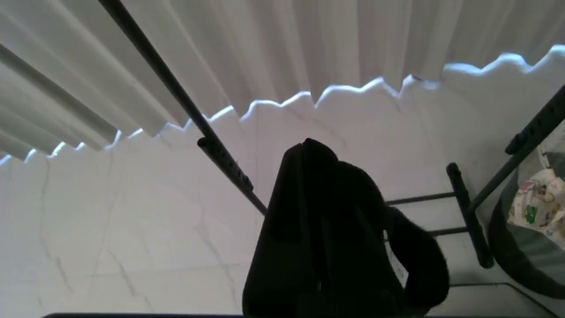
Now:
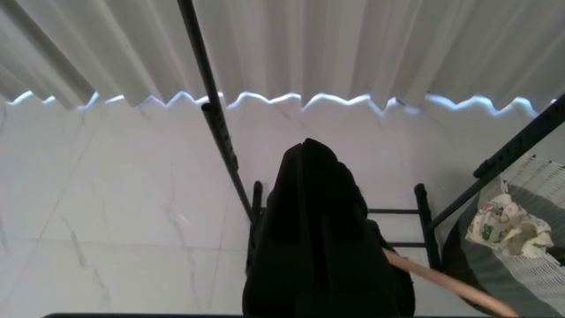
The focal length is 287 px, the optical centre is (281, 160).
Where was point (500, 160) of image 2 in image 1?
[532, 133]
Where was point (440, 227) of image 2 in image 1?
[481, 207]
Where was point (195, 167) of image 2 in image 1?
[219, 185]
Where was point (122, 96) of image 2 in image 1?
[141, 129]
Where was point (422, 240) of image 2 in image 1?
[463, 224]
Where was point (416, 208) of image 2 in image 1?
[451, 190]
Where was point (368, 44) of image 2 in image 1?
[369, 28]
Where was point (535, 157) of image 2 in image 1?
out of view
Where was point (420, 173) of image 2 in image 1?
[451, 152]
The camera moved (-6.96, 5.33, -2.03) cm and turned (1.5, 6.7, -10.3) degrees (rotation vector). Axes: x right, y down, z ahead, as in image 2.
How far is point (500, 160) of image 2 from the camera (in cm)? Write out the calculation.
Match in image 1: (532, 133)
Lens distortion: small
Corrected for the turn = (532, 133) rotated by (-1.5, -6.7, 10.3) degrees = (478, 181)
Disparity in x = 478 - 500 = -22 px
Pixels from centre = 478 - 281 = 197 px
Depth = (focal length * move right - pixels from centre * move ahead) / disparity = (287 * (-6.96) - 197 * (-2.03)) / (-22) = (-1997.52 - (-399.91)) / (-22) = -1597.61 / (-22) = 72.6 cm
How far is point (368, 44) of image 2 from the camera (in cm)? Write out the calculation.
Match in image 1: (369, 28)
Lens distortion: small
Corrected for the turn = (369, 28) rotated by (-1.5, -6.7, 10.3) degrees = (353, 55)
Disparity in x = 353 - 368 = -15 px
Pixels from centre = 353 - 281 = 72 px
Depth = (focal length * move right - pixels from centre * move ahead) / disparity = (287 * (-6.96) - 72 * (-2.03)) / (-15) = (-1997.52 - (-146.16)) / (-15) = -1851.36 / (-15) = 123.4 cm
